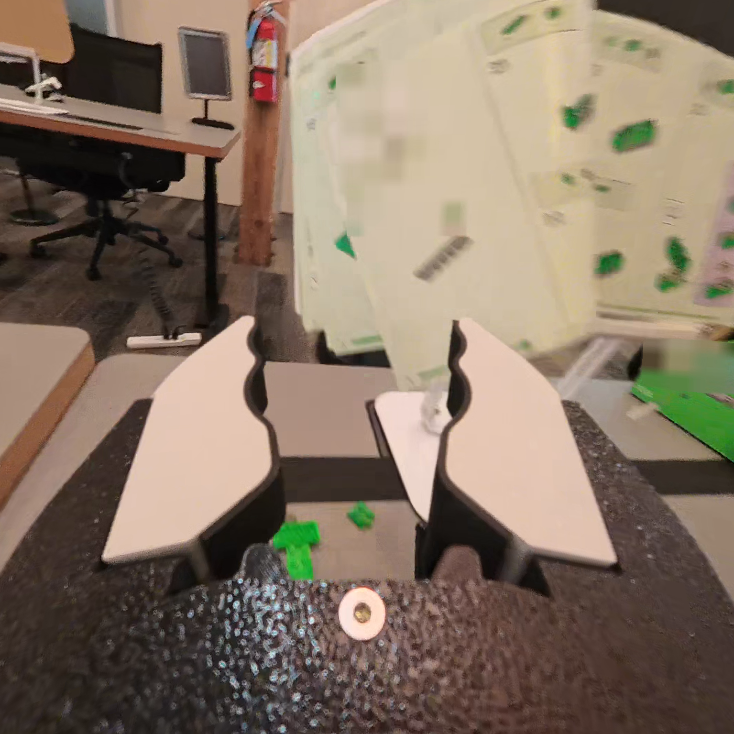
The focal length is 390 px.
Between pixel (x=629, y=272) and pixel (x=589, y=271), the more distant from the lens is pixel (x=629, y=272).
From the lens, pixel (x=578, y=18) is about 19 cm away.
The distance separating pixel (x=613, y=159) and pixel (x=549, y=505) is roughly 27 cm.
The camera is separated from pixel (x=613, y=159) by 25 cm.
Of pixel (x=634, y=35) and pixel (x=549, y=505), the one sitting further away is pixel (x=634, y=35).
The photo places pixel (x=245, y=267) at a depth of 227 cm.
